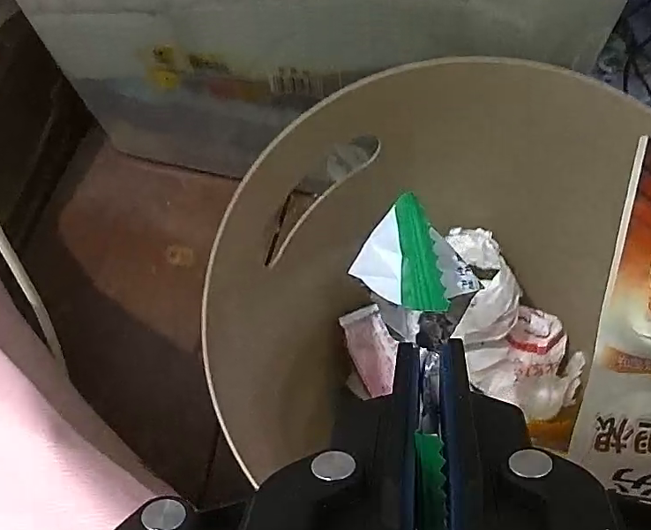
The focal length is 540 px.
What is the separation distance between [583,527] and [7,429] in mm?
172

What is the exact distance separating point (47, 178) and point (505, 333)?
1.394 feet

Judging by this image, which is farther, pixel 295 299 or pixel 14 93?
pixel 14 93

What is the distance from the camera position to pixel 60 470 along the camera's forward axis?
144 mm

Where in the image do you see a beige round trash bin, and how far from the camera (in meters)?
(283, 204), 0.226 meters

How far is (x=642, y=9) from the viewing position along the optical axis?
1.230 ft

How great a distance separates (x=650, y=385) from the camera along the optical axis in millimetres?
111

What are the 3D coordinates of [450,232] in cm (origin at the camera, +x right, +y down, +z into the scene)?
(6.9, -1.8, 29.6)

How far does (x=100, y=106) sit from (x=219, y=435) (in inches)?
10.59

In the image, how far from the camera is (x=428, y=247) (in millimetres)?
119

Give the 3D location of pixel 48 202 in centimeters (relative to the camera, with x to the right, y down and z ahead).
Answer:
(-27.1, -5.4, 47.3)

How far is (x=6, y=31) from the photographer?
1.224 ft

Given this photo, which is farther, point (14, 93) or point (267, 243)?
point (14, 93)

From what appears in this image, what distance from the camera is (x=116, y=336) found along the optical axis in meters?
0.413

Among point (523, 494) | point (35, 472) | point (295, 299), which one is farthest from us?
point (295, 299)

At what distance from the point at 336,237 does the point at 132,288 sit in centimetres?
23.6

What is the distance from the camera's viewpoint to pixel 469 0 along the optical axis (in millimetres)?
213

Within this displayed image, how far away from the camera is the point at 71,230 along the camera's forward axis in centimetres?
45.7
